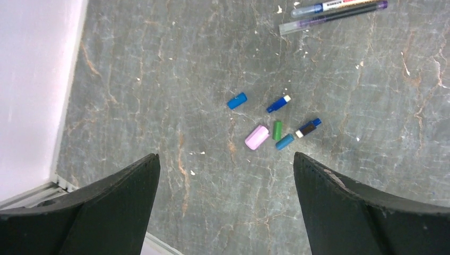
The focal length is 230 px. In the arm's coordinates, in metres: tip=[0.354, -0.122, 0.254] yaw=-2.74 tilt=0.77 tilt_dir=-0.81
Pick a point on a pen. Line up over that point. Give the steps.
Pen: pixel (290, 27)
Spot straight below the gripper: (275, 115)
Offset right in the image ≈ 0.020 m
Offset up in the image ≈ 0.131 m
Image right, in the arm's axes = (cos(yaw), sin(yaw)) = (cos(-2.74), sin(-2.74)) = (-0.920, -0.391)
Image up, in the arm's axes = (-sin(yaw), cos(yaw)) = (0.391, -0.920)
Move = offset right * image right + offset up * image up = 0.020 * (-0.920, -0.391) + 0.131 * (0.391, -0.920) = (0.033, -0.128) m
Target = tip + move = (0.354, -0.122) + (0.033, -0.128) = (0.387, -0.250) m
Length of the move = sqrt(0.033^2 + (-0.128)^2) = 0.132 m
Lined up before moving (within 0.02 m)? 0.132 >= 0.02, so no
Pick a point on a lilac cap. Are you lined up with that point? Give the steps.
Lilac cap: pixel (258, 135)
Spot straight below the gripper: (275, 115)
Offset right in the image ≈ -0.023 m
Offset up in the image ≈ -0.033 m
Image right, in the arm's axes = (cos(yaw), sin(yaw)) = (cos(-2.74), sin(-2.74)) = (-0.920, -0.391)
Image up, in the arm's axes = (-sin(yaw), cos(yaw)) = (0.391, -0.920)
Move = offset right * image right + offset up * image up = -0.023 * (-0.920, -0.391) + (-0.033) * (0.391, -0.920) = (0.008, 0.039) m
Target = tip + move = (0.354, -0.122) + (0.008, 0.039) = (0.362, -0.083) m
Length of the move = sqrt(0.008^2 + 0.039^2) = 0.040 m
Lined up (within 0.02 m)? 0.040 >= 0.02, so no
